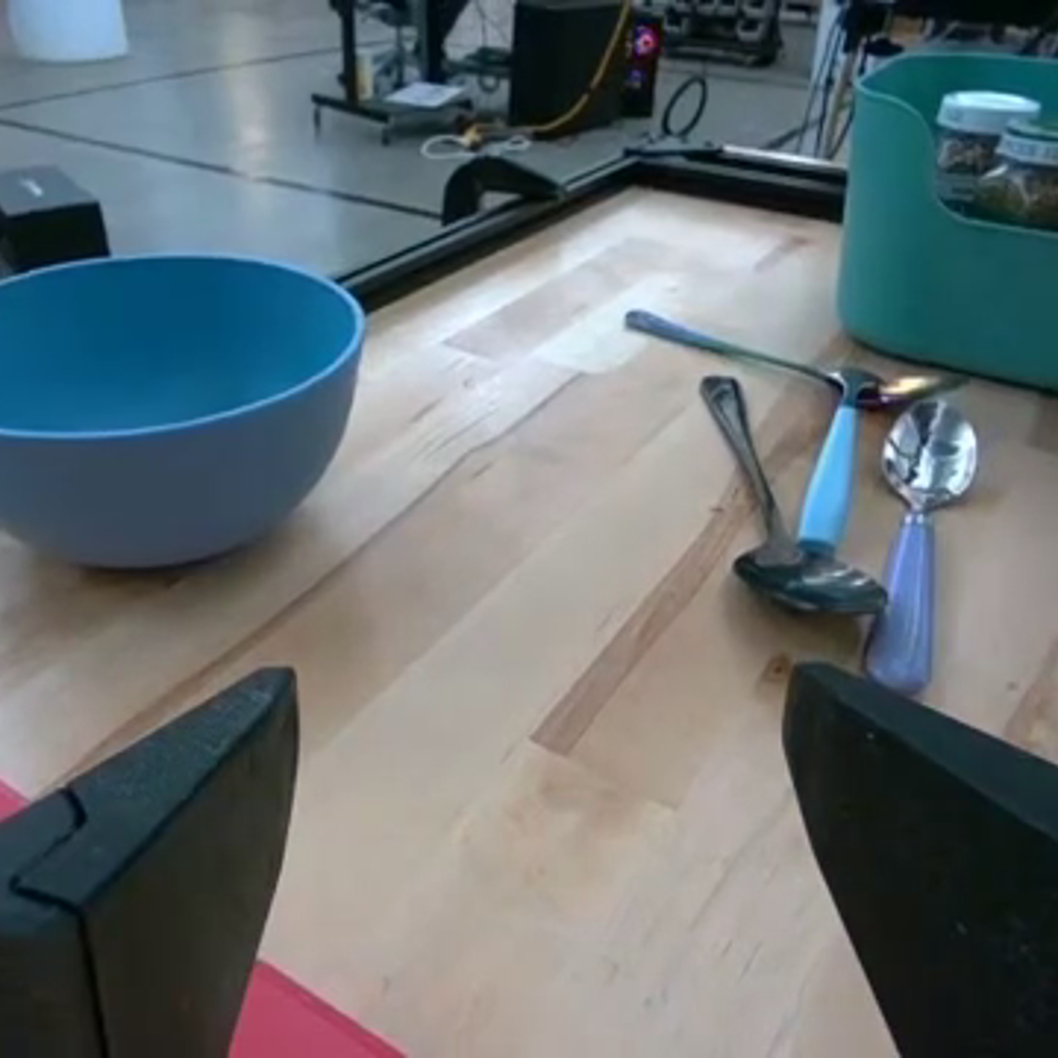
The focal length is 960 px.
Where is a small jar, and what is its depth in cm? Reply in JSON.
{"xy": [1044, 192], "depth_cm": 42.0}
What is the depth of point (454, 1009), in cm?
19.8
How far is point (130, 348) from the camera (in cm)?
37.2
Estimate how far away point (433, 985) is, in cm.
20.3
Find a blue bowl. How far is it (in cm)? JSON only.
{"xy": [121, 392], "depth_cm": 37.2}
